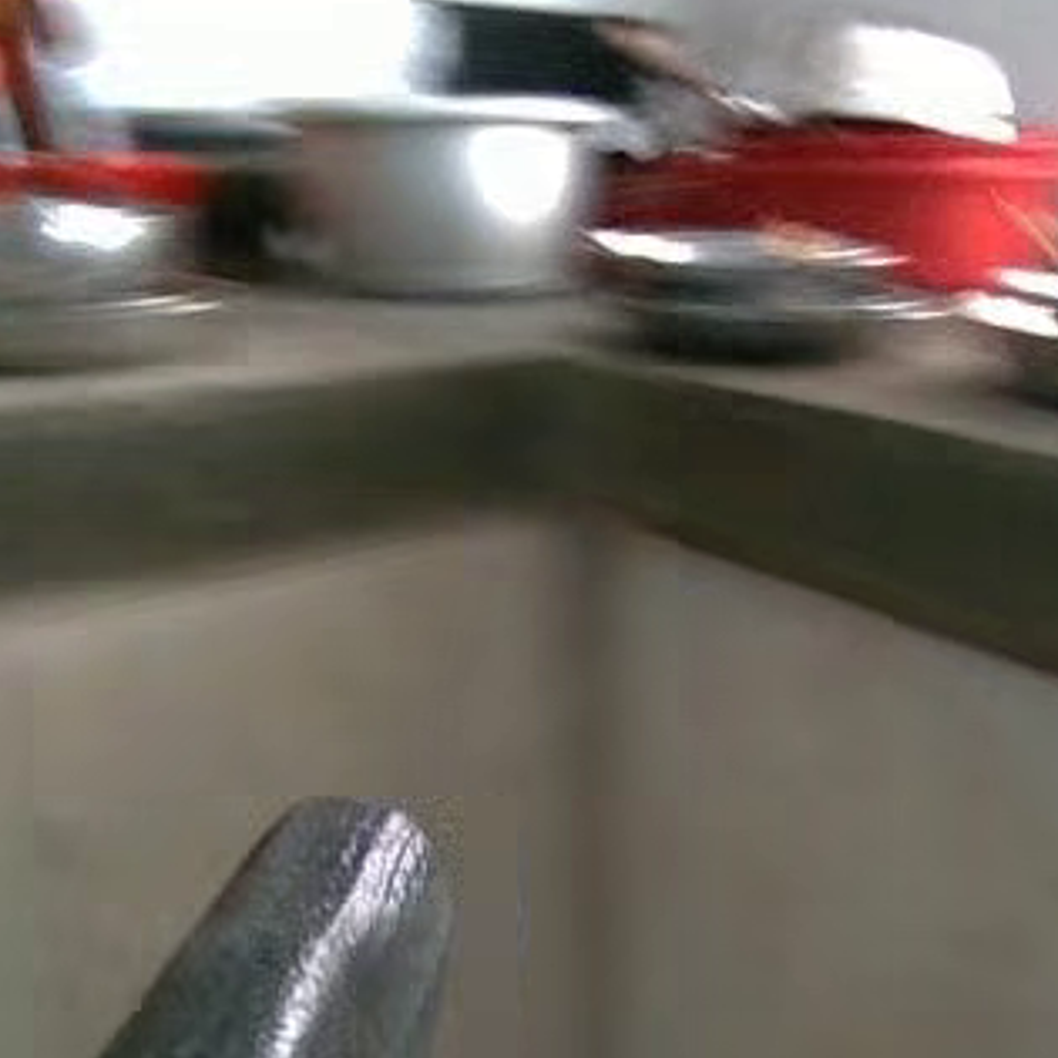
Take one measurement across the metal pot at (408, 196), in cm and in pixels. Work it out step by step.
Real size ≈ 18.7 cm
Opposite edges: (307, 196), (589, 196)
Apparent size = 589 - 307 = 282 px
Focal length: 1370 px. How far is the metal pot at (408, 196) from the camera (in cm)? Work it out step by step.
Depth = focal length * real size / apparent size = 1370 * 18.7 / 282 = 90.8 cm
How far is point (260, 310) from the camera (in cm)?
81.7
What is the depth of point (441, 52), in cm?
118.7
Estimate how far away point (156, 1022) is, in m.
0.069
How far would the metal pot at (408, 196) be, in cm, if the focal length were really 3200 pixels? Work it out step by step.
Depth = focal length * real size / apparent size = 3200 * 18.7 / 282 = 212.2 cm
